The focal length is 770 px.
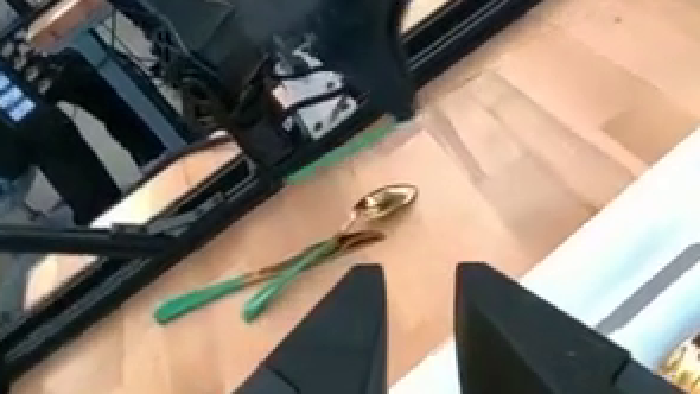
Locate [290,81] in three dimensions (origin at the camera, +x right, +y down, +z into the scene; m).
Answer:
(-0.057, -0.112, 0.744)

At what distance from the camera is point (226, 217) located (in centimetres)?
72.5

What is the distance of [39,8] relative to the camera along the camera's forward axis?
199.5 cm

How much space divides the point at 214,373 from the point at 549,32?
15.59 inches

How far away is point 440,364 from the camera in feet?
1.444

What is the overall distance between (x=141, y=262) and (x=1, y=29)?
151.4cm

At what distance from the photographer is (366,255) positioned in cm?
58.9

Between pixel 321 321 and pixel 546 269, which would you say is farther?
pixel 546 269

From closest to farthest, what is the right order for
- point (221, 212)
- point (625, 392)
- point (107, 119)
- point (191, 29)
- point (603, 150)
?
point (625, 392)
point (603, 150)
point (191, 29)
point (221, 212)
point (107, 119)

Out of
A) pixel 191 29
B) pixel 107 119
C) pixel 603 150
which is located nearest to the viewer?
pixel 603 150

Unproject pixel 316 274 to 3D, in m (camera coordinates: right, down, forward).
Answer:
(-0.026, 0.060, 0.605)

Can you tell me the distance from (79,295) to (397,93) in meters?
0.439

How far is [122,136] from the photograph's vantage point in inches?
91.15

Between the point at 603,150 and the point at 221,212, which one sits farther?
the point at 221,212

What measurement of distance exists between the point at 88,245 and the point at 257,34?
1.210ft

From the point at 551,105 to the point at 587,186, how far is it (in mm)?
101

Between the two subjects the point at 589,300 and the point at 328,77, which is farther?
the point at 328,77

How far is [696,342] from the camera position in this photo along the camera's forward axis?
0.364 meters

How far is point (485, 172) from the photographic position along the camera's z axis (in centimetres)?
57.8

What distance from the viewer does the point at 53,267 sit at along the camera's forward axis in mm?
854

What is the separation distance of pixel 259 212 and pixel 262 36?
0.310 m

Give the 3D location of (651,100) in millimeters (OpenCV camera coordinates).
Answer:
(210, -67, 534)

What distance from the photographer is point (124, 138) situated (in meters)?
2.316
